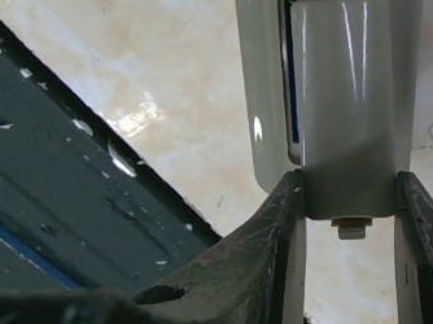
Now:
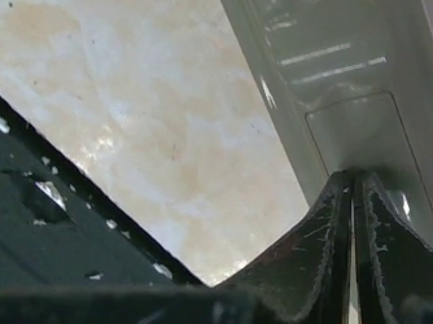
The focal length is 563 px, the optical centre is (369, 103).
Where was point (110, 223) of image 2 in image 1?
[25, 72]
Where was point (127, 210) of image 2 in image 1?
[45, 60]
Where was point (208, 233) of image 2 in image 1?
[136, 93]
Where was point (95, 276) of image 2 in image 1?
[4, 126]
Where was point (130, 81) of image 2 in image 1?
out of view
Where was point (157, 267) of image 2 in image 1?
[76, 123]
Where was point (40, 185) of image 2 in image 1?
out of view
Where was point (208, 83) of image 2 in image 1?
out of view
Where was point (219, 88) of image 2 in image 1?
out of view
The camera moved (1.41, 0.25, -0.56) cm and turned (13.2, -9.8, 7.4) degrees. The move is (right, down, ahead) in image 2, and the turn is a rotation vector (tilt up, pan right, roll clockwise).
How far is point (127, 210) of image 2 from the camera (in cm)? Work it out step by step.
Same point in image 1: (45, 60)
Lens distortion: small
Without the rotation = (45, 60) rotated by (-13.2, 9.8, -7.4) degrees = (164, 223)
Shift in x = 164 − 127 = 37 px
Pixels from centre = 164 − 369 = -205 px
Depth = (focal length × move right − pixels from centre × move ahead) / shift = (563 × 1.41 − (-205) × (-0.56)) / 37 = (793.83 − 114.8) / 37 = 679.03 / 37 = 18.4 cm
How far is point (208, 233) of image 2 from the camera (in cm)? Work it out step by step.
Same point in image 1: (136, 93)
Lens distortion: small
Without the rotation = (136, 93) rotated by (-13.2, 9.8, -7.4) degrees = (247, 245)
Shift in x = 247 − 208 = 39 px
Pixels from centre = 247 − 369 = -122 px
Depth = (focal length × move right − pixels from centre × move ahead) / shift = (563 × 1.41 − (-122) × (-0.56)) / 39 = (793.83 − 68.32) / 39 = 725.51 / 39 = 18.6 cm
